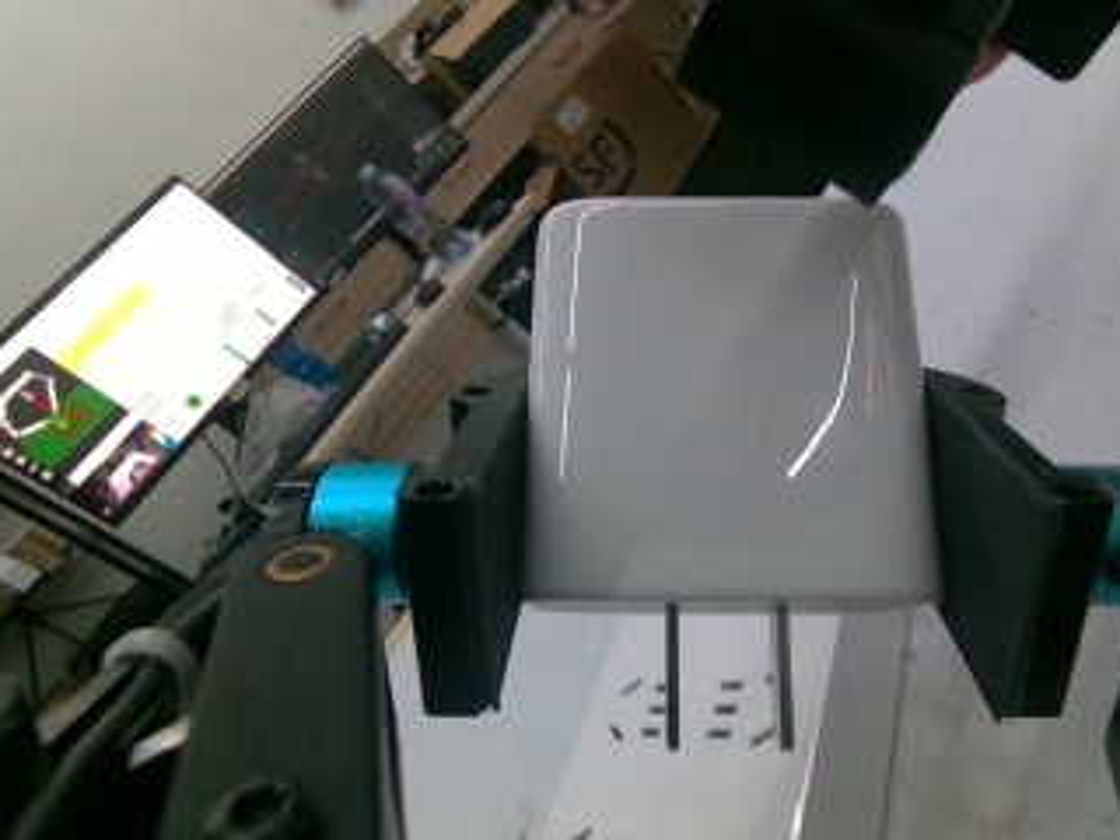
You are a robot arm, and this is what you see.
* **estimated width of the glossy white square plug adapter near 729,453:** 1.5 in
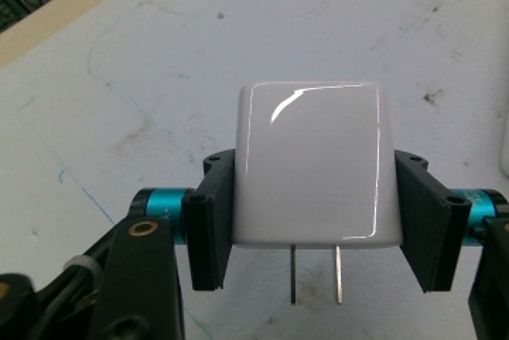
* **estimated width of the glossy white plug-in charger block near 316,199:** 1.5 in
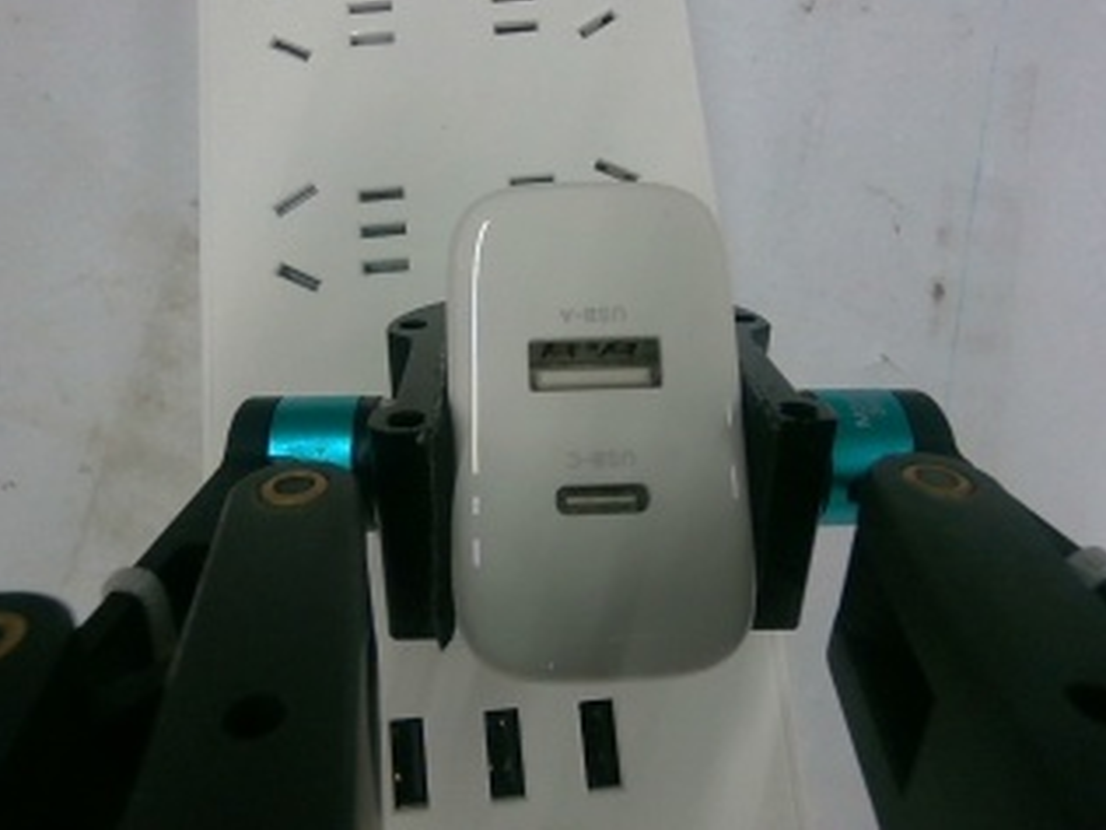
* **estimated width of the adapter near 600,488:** 1.3 in
